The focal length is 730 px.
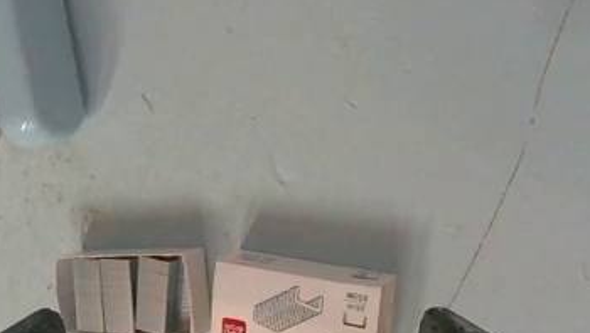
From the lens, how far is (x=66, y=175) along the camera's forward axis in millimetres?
266

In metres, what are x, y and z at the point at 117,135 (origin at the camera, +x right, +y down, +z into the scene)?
(-0.064, -0.011, 0.257)

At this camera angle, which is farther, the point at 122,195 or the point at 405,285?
the point at 122,195

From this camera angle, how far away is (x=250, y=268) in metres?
0.222

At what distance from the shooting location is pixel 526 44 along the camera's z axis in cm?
20.4

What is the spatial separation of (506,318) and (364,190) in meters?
0.055

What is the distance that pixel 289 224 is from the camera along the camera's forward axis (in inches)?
9.21

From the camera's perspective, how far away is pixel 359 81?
22.2 cm

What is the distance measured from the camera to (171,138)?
9.77 inches

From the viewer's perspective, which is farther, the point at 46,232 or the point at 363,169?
the point at 46,232

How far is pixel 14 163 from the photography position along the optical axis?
0.904 feet

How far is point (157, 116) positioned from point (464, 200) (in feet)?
0.348

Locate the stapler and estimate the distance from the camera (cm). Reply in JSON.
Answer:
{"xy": [12, 0], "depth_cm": 24.3}

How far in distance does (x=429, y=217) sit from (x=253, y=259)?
0.056m

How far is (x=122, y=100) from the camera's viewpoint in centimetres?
25.5

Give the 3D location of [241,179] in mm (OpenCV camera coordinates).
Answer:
(-18, 4, 239)

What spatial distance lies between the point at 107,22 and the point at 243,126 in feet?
0.210

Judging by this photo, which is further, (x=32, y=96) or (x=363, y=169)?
(x=32, y=96)
